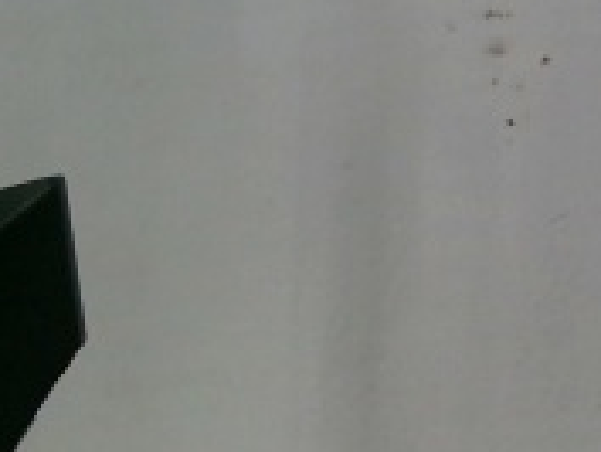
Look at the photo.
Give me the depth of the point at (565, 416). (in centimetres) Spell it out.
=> Twenty-two centimetres.
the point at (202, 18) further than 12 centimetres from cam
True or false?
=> True.
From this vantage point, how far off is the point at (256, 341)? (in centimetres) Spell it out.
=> Twenty-two centimetres.
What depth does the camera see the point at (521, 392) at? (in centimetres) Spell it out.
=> Twenty-two centimetres.
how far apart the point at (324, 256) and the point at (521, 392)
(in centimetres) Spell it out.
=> Seven centimetres.
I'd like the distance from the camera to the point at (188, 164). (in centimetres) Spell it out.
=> Twenty-two centimetres.
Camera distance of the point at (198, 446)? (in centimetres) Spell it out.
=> Twenty-three centimetres.
